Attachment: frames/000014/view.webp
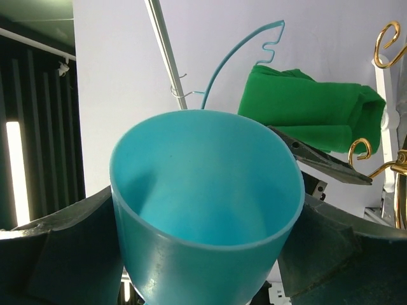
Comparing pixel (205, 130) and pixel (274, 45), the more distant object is pixel (274, 45).
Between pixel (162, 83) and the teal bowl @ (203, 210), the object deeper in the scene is pixel (162, 83).
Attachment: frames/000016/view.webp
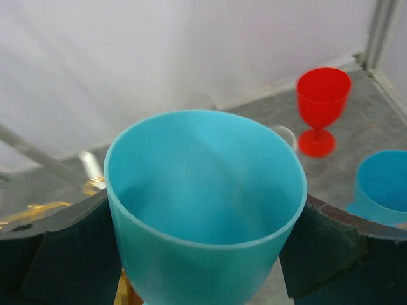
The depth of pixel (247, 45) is 54.6 cm.
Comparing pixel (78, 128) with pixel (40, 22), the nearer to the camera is pixel (40, 22).
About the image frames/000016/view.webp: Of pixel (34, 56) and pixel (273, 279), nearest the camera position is pixel (273, 279).
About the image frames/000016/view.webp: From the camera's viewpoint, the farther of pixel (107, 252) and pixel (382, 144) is pixel (382, 144).
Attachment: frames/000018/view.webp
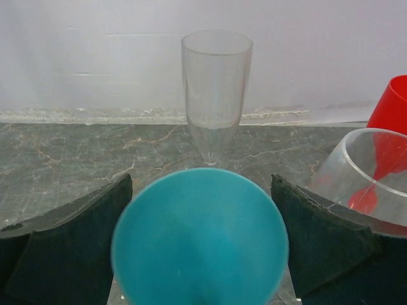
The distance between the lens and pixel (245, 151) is 40.6 cm.
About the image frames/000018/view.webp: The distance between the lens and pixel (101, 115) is 44.4 cm.
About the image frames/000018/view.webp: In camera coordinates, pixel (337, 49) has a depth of 39.1 cm.
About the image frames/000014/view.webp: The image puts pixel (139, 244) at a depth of 8.3 cm.
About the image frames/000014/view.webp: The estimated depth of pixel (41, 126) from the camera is 207.1 cm.
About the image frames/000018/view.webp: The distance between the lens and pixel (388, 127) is 22.9 cm.
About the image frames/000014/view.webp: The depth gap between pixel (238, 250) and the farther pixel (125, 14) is 65.5 cm.
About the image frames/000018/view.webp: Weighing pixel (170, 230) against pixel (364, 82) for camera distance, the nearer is pixel (170, 230).
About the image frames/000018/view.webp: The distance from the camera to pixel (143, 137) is 42.4 cm.
